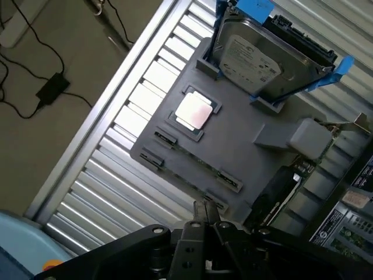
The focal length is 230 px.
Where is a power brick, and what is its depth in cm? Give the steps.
Position in the image: (53, 87)
Endpoints: (41, 100), (64, 77)
Span in pixels = √((64 - 41)² + (100 - 77)²) = 33 px
Actual span ≈ 17.4 cm
Depth = focal length × actual span / span in pixels = 230 × 17.4 / 33 = 121.3 cm
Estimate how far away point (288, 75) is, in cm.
21.7
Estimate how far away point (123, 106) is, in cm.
34.4
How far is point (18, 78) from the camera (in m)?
1.215
